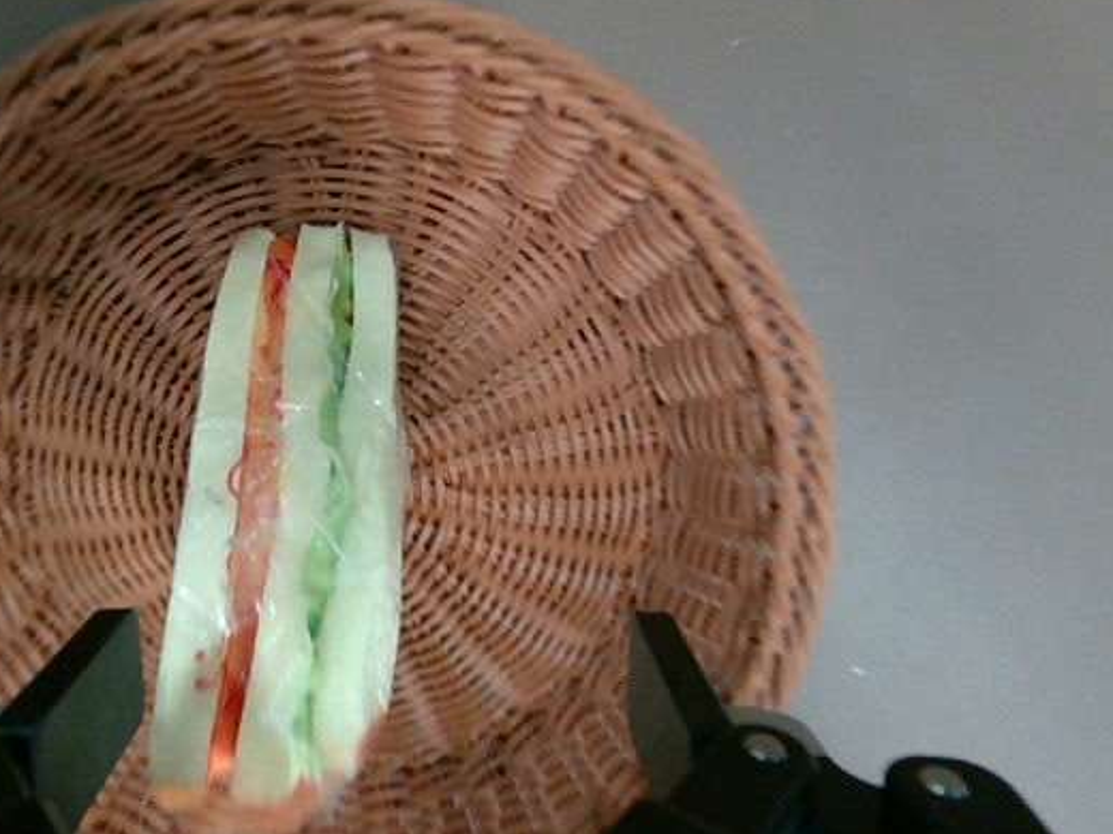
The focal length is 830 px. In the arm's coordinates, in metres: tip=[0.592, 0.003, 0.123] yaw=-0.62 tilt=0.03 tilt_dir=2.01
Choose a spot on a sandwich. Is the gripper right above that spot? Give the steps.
Sandwich: at (285, 518)
Where the gripper would land: (422, 469)
Gap right in the image ~ -0.030 m
Gap up in the image ~ 0.007 m (measured in the arm's xy plane; from this camera angle, the point appears below the landing spot)
Image right, in the arm's axes = (cos(yaw), sin(yaw)) = (cos(-0.62), sin(-0.62)) = (0.814, -0.581)
Image up, in the arm's axes = (-sin(yaw), cos(yaw)) = (0.581, 0.814)
Move = gap right * image right + gap up * image up = -0.030 * (0.814, -0.581) + 0.007 * (0.581, 0.814) = (-0.020, 0.023) m
Target = tip + move = (0.592, 0.003) + (-0.020, 0.023) = (0.572, 0.026) m
Length of the move = sqrt((-0.020)**2 + 0.023**2) = 0.030 m
Lined up (within 0.02 m)? 0.030 >= 0.02, so no
